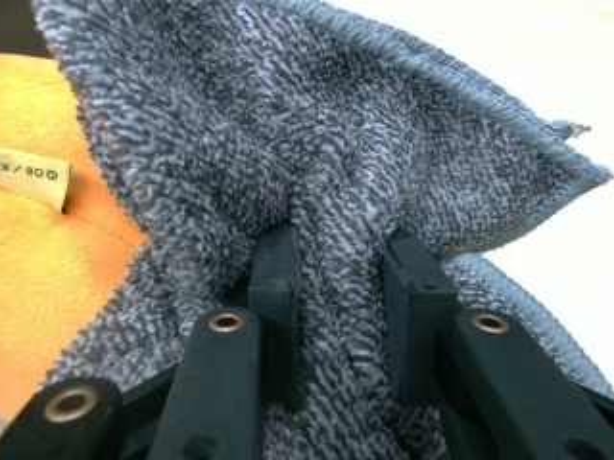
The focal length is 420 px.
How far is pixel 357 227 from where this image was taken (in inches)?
3.41

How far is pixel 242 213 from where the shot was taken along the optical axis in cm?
8.6

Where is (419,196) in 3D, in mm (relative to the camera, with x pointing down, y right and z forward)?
(-8, 26, 96)

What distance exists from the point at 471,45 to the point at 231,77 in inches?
8.95

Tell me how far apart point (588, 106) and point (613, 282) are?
0.352 ft

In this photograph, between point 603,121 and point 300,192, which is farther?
point 603,121

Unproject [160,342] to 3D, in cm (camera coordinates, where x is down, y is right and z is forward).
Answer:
(2.2, -2.9, 8.2)

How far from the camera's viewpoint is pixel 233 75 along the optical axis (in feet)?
0.290

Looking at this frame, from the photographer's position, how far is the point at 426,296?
7.2cm

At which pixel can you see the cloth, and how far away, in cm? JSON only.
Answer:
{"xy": [325, 123], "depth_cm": 9.2}

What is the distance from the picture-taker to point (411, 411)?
0.079 m

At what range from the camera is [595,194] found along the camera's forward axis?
7.81 inches

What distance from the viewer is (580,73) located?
24.2cm

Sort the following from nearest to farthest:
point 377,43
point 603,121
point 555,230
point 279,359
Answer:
point 279,359
point 377,43
point 555,230
point 603,121

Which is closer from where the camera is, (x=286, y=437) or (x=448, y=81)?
(x=286, y=437)

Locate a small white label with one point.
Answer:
[27, 175]

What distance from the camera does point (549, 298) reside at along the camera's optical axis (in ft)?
0.568

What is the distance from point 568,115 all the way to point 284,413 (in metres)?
0.229

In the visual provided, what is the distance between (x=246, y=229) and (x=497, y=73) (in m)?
0.223
